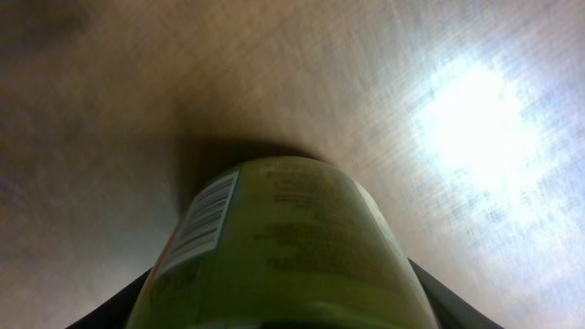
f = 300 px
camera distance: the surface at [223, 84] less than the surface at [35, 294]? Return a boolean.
True
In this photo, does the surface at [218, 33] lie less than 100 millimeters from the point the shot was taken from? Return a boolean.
True
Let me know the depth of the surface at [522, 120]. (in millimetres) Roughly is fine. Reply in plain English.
Roughly 95 millimeters from the viewpoint.
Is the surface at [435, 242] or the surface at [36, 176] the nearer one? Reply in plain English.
The surface at [36, 176] is the nearer one.
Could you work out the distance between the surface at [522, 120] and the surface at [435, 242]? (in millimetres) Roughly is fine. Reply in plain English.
Roughly 52 millimeters in a straight line.
